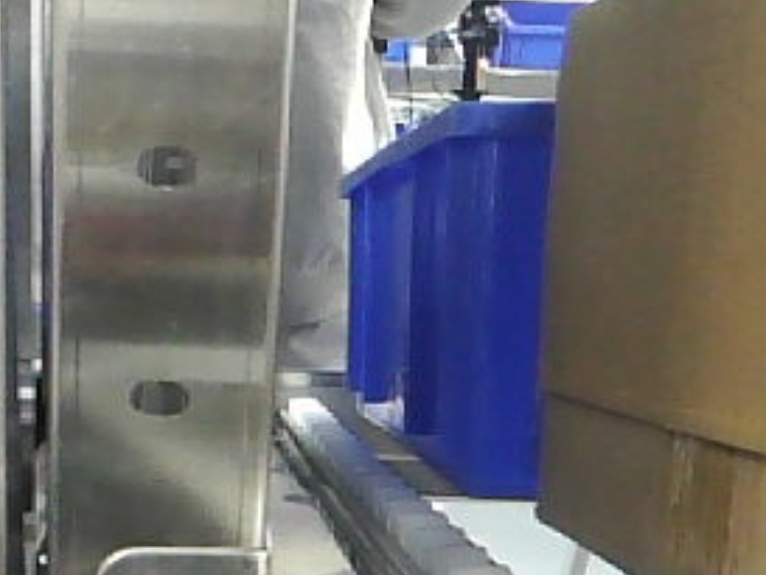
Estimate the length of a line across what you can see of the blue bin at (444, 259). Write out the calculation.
Physical size ≈ 17.5 cm
Edge pixels: (435, 466), (452, 107)
Apparent size = √((452 - 435)² + (466 - 107)²) = 359 px
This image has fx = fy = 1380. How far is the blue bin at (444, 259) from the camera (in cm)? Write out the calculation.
Distance = focal length · physical size / apparent size = 1380 · 17.5 / 359 = 67.3 cm
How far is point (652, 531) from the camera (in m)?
0.47
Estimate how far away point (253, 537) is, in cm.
30.2
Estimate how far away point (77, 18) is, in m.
0.27
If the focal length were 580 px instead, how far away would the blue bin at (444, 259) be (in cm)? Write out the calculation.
Distance = focal length · physical size / apparent size = 580 · 17.5 / 359 = 28.3 cm
